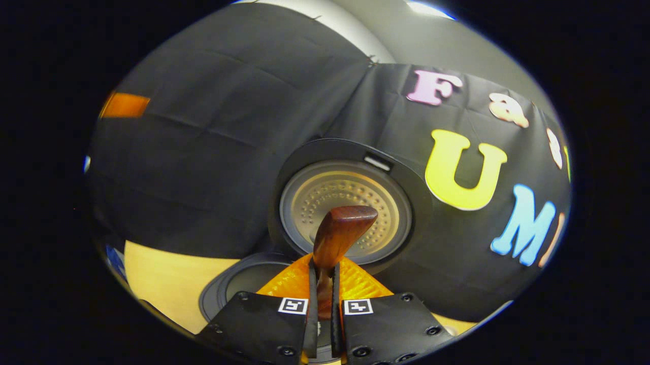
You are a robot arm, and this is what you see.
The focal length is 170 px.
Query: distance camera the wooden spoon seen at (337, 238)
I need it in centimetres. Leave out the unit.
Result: 8.9
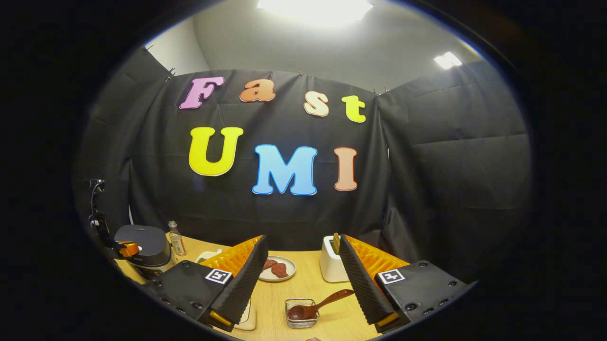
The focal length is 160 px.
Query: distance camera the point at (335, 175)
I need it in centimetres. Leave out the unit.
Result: 90.7
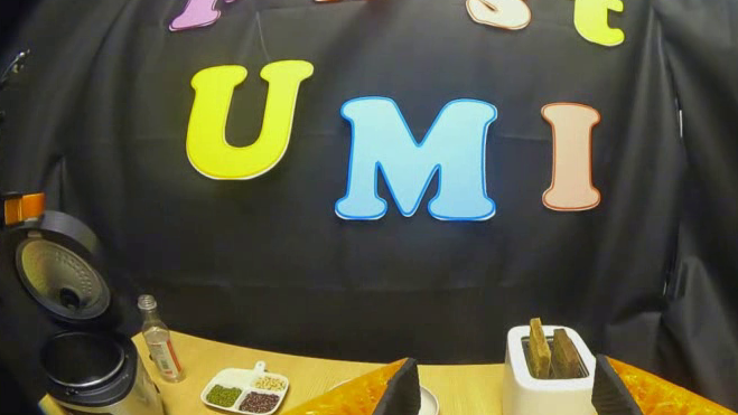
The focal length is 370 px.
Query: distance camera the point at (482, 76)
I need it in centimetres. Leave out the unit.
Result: 78.4
